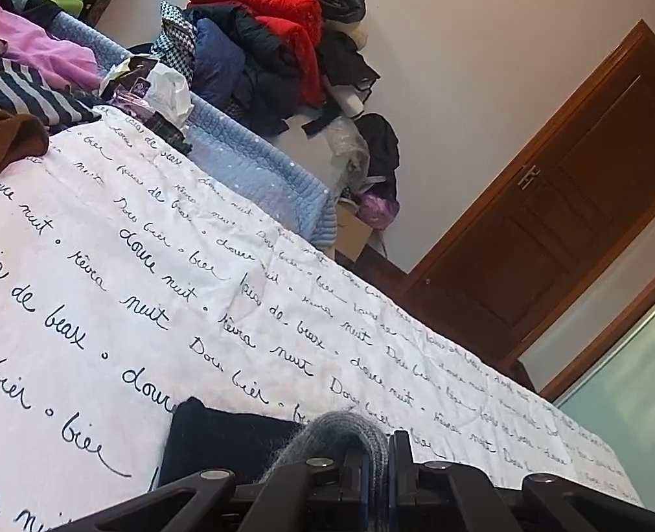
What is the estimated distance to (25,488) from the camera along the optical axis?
7.81 inches

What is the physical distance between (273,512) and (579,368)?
1782mm

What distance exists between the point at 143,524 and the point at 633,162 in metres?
2.929

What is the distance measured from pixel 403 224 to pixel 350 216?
1.748ft

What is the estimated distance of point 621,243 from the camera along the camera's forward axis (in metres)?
2.507

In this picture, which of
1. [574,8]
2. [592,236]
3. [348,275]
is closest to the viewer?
[348,275]

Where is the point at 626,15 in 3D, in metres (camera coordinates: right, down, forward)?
(1.561, -1.451, 2.012)

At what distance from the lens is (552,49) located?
2.147 meters

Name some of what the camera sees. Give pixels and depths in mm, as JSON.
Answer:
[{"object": "bedspread", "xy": [66, 310], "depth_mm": 313}, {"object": "wooden door", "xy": [571, 207], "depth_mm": 2448}]

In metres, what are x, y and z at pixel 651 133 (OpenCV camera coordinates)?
(1.808, -0.829, 2.239)

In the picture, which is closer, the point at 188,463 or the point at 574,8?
the point at 188,463

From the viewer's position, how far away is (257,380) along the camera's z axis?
1.296 feet

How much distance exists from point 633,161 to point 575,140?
0.413 metres

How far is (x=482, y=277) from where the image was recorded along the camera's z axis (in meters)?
2.646

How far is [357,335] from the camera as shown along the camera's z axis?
580mm

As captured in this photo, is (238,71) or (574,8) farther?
(574,8)

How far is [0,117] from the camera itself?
0.368m

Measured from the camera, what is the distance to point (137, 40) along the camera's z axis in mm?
2244
